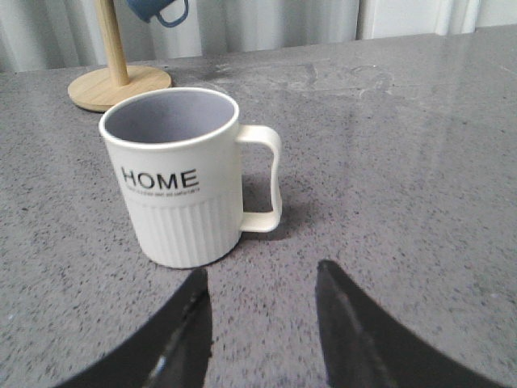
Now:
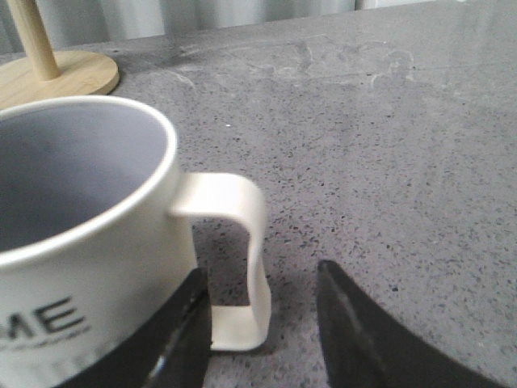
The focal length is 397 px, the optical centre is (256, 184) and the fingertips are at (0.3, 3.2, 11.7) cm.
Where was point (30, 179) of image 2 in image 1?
[153, 131]
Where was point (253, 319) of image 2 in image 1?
[271, 215]
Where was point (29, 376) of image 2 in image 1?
[168, 214]
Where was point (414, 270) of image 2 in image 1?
[370, 204]
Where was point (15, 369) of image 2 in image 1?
[162, 209]
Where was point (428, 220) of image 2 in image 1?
[384, 179]
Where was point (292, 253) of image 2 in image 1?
[295, 194]
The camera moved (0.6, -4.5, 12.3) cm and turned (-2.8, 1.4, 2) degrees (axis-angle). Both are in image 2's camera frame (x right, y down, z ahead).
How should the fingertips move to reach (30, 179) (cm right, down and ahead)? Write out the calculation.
Match in image 1: (153, 131)
Lens distortion: small
Without the rotation = (153, 131) rotated by (2.8, -1.4, -2) degrees = (140, 115)
Parallax in x = 140 − 30 = 110 px
Pixels from centre = 140 − 256 = -116 px
Depth = (focal length × move right − pixels from centre × move ahead) / parallax = (397 × 0.6 − (-116) × 12.3) / 110 = (238.2 − (-1426.8)) / 110 = 1665 / 110 = 15.1 cm
Right of the camera = (x − centre x) × depth / focal length = (30 − 256) × 15.1 / 397 = -8.6 cm
Down from the camera = (y − centre y) × depth / focal length = (179 − 184) × 15.1 / 397 = -0.2 cm
From the fingertips = (right, down, depth) − fingertips = (-8.6, -0.2, 15.1) − (0.3, 3.2, 11.7) = (-8.9, -3.4, 3.4) cm
Would closing now pinch that exact spot? no
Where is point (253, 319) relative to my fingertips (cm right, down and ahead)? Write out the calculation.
Match in image 1: (271, 215)
Lens distortion: small
Without the rotation = (271, 215) rotated by (2.8, -1.4, -2) degrees = (262, 195)
Parallax in y = 195 − 319 = -124 px
Pixels from centre = 195 − 184 = 11 px
Depth = (focal length × move down − pixels from centre × move ahead) / parallax = (397 × (-4.5) − 11 × 12.3) / (-124) = (-1786.5 − 135.3) / (-124) = -1921.8 / (-124) = 15.5 cm
Right of the camera = (x − centre x) × depth / focal length = (253 − 256) × 15.5 / 397 = -0.1 cm
Down from the camera = (y − centre y) × depth / focal length = (319 − 184) × 15.5 / 397 = 5.3 cm
From the fingertips = (right, down, depth) − fingertips = (-0.1, 5.3, 15.5) − (0.3, 3.2, 11.7) = (-0.4, 2.1, 3.8) cm
Would closing now pinch that exact spot? no
